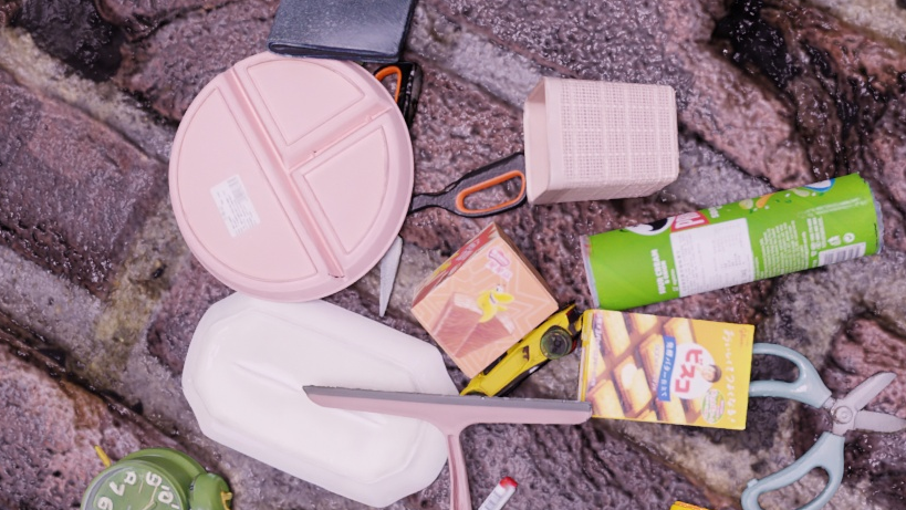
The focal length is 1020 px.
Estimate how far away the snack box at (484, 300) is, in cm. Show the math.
Edges: (435, 341), (528, 262)
True size parallel to the image plane ≈ 10.2 cm
Size in the image = √((528 - 435)² + (341 - 262)²) = 122 px
Depth = focal length · true size / size in the image = 1020 · 10.2 / 122 = 85.3 cm
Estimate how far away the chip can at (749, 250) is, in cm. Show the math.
Edges: (586, 278), (879, 209)
True size parallel to the image plane ≈ 24.8 cm
Size in the image = √((879 - 586)² + (278 - 209)²) = 301 px
Depth = focal length · true size / size in the image = 1020 · 24.8 / 301 = 84.0 cm
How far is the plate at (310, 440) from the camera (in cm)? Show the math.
Edges: (191, 337), (446, 448)
True size parallel to the image plane ≈ 24.9 cm
Size in the image = √((446 - 191)² + (448 - 337)²) = 278 px
Depth = focal length · true size / size in the image = 1020 · 24.9 / 278 = 91.4 cm
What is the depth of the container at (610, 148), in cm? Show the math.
Edges: (523, 140), (678, 140)
True size parallel to the image plane ≈ 12.7 cm
Size in the image = 678 - 523 = 155 px
Depth = focal length · true size / size in the image = 1020 · 12.7 / 155 = 83.6 cm
